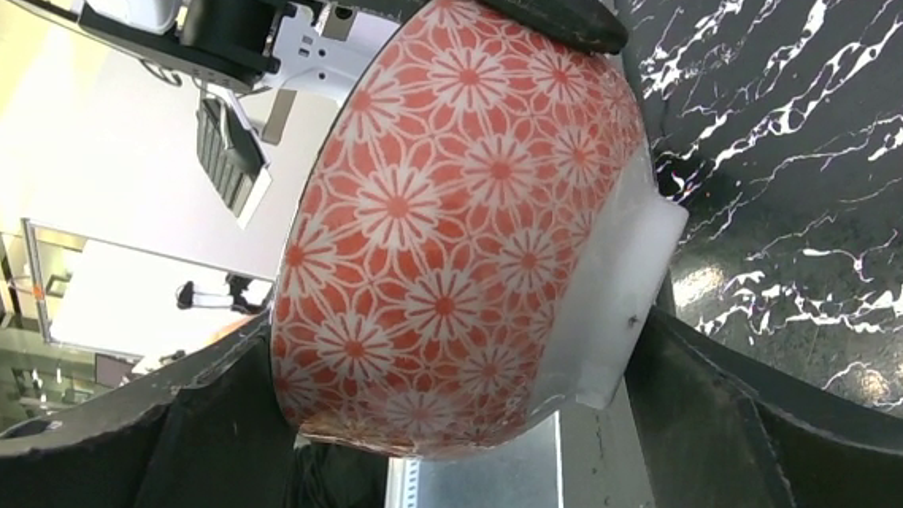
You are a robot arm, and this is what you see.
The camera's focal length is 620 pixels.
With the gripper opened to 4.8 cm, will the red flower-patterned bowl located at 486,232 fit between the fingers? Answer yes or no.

no

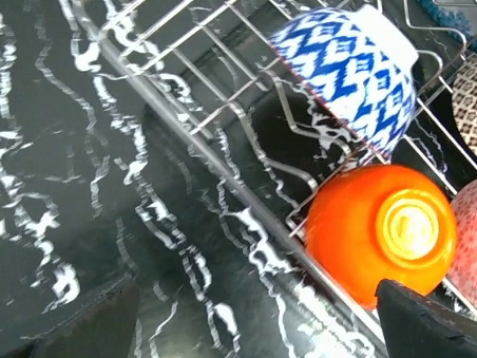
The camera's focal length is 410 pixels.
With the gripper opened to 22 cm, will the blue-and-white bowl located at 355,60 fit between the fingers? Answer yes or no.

yes

